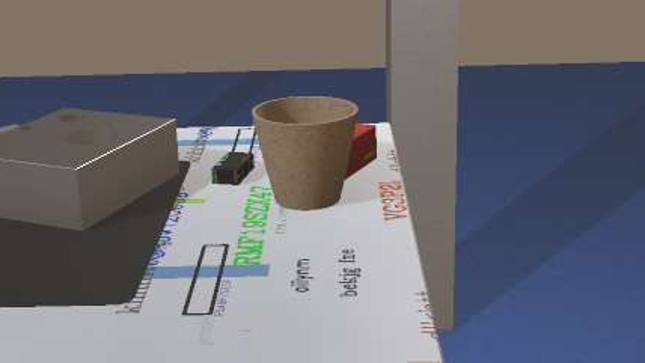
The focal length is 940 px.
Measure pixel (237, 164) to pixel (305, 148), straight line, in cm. Roughly 13.4 cm
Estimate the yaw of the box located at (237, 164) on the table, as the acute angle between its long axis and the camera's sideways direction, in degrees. Roughly 77 degrees
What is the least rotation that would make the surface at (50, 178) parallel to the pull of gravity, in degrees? Roughly 0 degrees
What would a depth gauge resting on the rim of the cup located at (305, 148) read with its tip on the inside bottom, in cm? Roughly 8.2 cm
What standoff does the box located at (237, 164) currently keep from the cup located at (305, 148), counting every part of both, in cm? Roughly 4.5 cm
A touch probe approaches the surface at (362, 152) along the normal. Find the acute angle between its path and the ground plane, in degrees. Roughly 0 degrees
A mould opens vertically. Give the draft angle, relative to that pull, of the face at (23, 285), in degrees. Roughly 90 degrees
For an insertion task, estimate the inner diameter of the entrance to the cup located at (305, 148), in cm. Roughly 9.4 cm
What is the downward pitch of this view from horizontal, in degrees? Roughly 20 degrees
